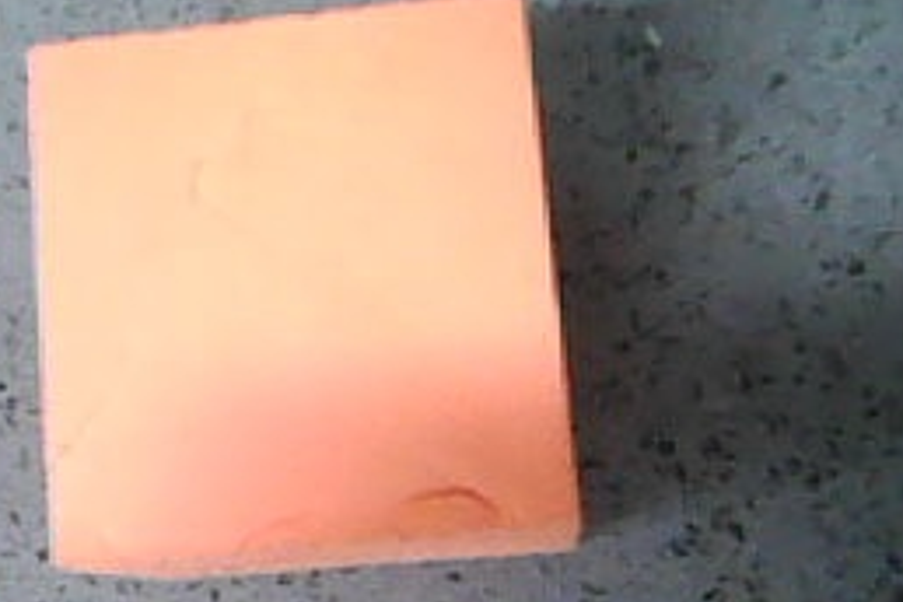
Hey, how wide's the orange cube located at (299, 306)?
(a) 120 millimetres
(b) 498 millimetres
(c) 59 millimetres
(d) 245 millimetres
c
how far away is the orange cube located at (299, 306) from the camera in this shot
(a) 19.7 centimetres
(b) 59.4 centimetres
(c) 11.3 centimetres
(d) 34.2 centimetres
a
